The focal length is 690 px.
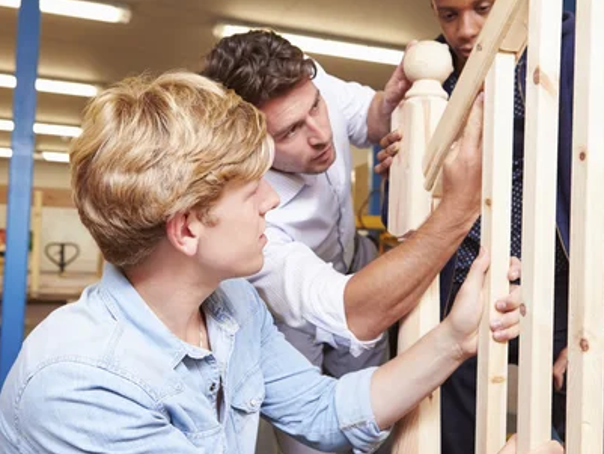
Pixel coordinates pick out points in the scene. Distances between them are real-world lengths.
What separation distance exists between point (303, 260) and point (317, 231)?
383 millimetres

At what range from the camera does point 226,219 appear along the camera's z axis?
1060 millimetres

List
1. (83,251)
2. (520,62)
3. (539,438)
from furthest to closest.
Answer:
(83,251) → (520,62) → (539,438)

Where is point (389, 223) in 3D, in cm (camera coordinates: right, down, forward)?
(17, -1, 137)

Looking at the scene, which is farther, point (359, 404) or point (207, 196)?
point (359, 404)

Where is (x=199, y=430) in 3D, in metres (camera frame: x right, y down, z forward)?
(-0.16, 0.31, 1.06)

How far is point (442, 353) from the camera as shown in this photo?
1.18 m

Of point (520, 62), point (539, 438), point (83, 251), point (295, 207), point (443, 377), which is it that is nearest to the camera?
point (539, 438)

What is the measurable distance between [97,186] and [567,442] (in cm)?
76

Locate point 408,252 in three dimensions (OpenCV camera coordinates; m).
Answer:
(0.19, 0.05, 1.21)

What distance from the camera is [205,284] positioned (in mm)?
1106

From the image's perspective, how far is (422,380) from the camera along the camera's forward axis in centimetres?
119

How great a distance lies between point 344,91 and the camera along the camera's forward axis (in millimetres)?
2037

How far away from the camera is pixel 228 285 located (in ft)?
4.38

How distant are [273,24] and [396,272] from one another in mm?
5351

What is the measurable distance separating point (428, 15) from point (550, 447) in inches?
210

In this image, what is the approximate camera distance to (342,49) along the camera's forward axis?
6.80 meters

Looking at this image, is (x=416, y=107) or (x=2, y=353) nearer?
(x=416, y=107)

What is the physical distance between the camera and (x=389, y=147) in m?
1.38

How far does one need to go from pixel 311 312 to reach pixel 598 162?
70cm

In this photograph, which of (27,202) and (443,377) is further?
(27,202)

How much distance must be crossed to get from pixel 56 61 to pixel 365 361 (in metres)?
6.68

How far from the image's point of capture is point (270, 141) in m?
1.11
